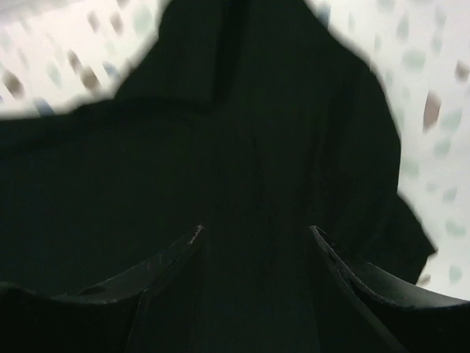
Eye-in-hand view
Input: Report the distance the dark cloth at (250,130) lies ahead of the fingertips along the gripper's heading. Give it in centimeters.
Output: 11.9 centimeters
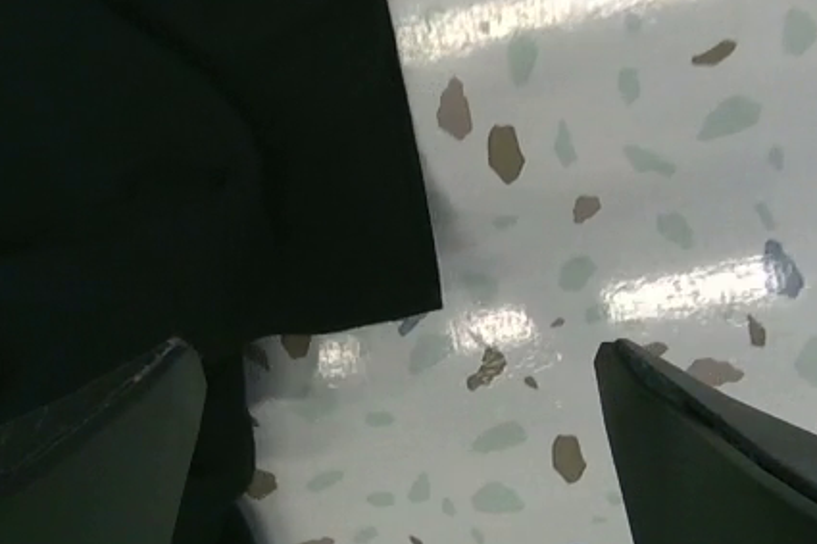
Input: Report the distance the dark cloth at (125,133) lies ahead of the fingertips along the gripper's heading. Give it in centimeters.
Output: 12.9 centimeters
